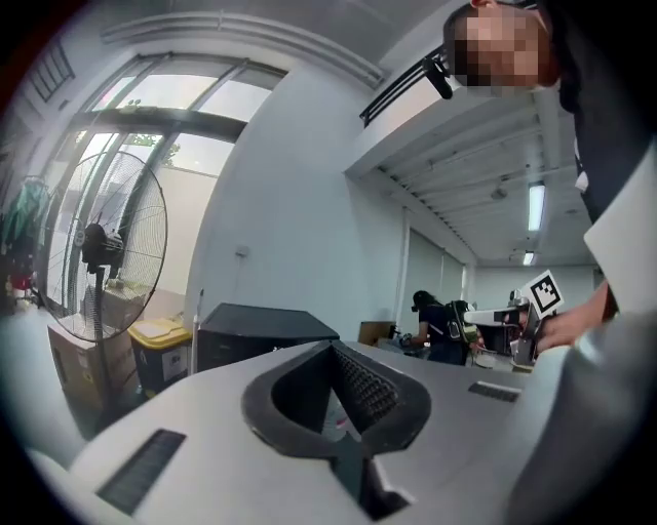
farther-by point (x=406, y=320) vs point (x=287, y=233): 1.09 meters
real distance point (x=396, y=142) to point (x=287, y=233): 1.27 meters
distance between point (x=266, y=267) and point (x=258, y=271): 0.08 meters
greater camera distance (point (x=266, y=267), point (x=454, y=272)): point (x=454, y=272)
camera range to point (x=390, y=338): 1.84 meters
